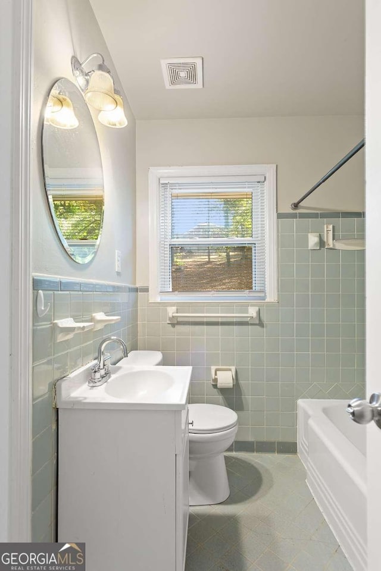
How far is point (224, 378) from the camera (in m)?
2.260
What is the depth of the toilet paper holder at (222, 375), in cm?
233.8
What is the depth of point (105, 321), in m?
1.443
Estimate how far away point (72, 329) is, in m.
1.144
